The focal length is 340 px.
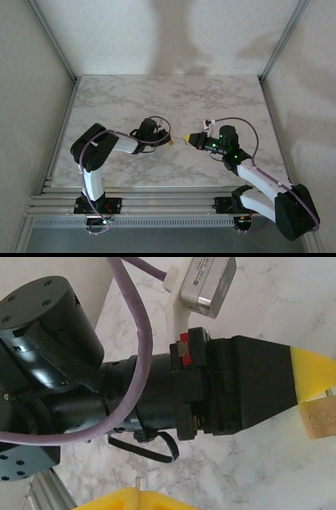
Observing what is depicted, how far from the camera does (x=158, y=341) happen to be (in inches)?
18.34

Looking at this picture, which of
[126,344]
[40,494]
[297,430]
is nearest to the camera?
[297,430]

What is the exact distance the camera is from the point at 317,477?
23.4 cm

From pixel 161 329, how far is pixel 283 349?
0.892 feet

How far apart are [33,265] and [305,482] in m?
0.672

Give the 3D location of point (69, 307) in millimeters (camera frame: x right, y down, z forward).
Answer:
(-59, -45, 197)

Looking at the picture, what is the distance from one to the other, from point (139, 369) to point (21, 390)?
3.57 inches

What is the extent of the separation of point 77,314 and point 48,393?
5.7 cm

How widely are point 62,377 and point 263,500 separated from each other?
0.565ft

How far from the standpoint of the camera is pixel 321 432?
0.759ft

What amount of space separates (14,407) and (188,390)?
118 mm

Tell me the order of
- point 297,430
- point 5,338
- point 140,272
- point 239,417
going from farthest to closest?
1. point 140,272
2. point 297,430
3. point 239,417
4. point 5,338

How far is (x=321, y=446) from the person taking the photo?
0.781 feet

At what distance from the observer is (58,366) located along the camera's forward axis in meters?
0.195

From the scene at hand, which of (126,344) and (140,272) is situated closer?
(126,344)

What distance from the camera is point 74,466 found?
0.573 metres

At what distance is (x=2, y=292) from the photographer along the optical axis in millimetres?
667

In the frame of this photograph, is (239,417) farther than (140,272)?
No

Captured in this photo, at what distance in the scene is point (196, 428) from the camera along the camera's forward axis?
0.207m

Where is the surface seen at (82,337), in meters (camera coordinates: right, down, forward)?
(-0.054, -0.029, 0.209)

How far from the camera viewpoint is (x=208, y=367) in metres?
0.217

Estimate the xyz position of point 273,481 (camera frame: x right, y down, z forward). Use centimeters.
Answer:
(7.7, 7.1, 25.9)

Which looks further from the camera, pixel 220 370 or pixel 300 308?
pixel 300 308
